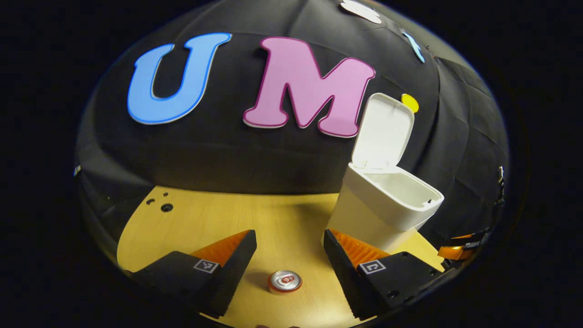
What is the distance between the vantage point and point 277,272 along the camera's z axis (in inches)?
7.59

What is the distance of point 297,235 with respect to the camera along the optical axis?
1.337 ft

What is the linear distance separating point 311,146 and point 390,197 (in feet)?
1.004

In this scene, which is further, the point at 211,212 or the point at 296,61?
the point at 211,212

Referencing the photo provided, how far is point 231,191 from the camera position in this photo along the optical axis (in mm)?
494

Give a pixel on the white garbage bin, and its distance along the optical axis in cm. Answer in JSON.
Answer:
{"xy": [386, 207], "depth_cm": 17.4}

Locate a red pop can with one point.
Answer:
[284,281]

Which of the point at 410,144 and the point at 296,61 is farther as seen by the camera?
the point at 410,144

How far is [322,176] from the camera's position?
1.686ft

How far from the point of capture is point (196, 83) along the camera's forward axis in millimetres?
249

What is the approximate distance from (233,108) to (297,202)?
0.443 meters

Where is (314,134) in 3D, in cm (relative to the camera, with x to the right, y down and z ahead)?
(6.9, -11.2, 41.6)

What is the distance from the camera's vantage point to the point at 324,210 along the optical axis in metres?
0.542

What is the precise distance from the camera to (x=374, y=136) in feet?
0.961

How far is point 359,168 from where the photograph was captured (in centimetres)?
31.8

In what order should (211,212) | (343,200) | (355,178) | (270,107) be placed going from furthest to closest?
(211,212)
(270,107)
(343,200)
(355,178)

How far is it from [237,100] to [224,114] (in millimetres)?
53

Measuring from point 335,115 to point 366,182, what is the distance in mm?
265

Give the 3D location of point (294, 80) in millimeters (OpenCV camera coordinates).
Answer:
(9, -259, 320)
